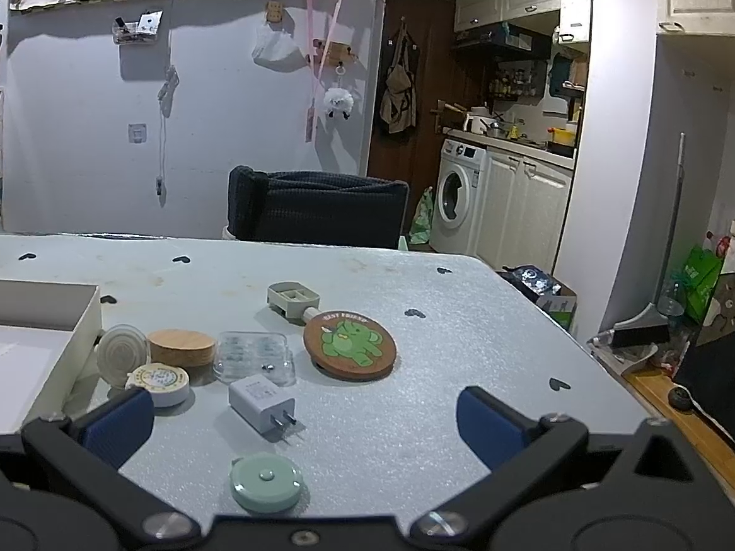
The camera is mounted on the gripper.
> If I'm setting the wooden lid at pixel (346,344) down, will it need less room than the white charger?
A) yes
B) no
B
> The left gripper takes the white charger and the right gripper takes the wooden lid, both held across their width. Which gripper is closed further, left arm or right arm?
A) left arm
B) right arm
A
